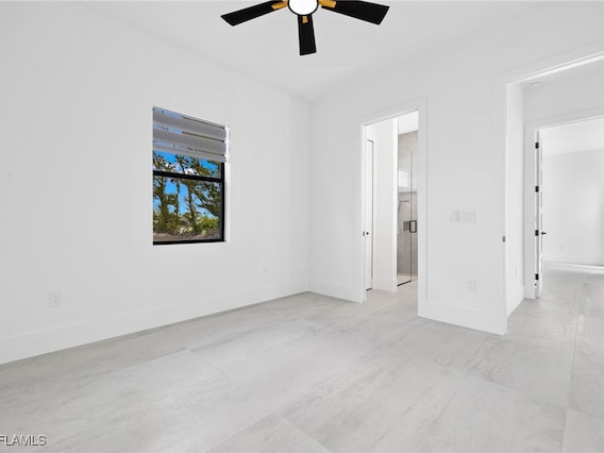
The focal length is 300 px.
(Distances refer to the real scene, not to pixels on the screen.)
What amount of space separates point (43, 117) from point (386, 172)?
3.99m

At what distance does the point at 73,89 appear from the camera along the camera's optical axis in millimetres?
2577

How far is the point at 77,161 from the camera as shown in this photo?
8.50 feet

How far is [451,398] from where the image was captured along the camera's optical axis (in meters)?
1.72

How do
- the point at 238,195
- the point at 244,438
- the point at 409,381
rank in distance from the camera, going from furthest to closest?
the point at 238,195 → the point at 409,381 → the point at 244,438

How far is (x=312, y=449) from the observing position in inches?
53.5

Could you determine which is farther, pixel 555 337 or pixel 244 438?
pixel 555 337

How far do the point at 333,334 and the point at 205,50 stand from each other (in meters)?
3.18

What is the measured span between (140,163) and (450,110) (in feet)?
10.2

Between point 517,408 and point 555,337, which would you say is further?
point 555,337

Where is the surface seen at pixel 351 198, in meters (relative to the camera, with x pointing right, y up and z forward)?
(0.67, 0.38, 4.00)

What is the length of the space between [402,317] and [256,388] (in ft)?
6.29

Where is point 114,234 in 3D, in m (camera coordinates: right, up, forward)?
(-1.70, -0.07, 2.79)

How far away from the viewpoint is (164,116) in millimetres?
3155

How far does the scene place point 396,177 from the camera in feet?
15.0

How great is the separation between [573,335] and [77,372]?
4040 mm

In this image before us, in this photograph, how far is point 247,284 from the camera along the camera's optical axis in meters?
3.80

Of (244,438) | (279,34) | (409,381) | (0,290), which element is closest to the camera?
(244,438)

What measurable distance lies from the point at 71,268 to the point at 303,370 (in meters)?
2.10

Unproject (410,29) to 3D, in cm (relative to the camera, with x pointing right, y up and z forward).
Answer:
(103, 185, 278)

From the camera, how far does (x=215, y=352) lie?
2418mm

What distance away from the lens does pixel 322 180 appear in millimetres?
4355
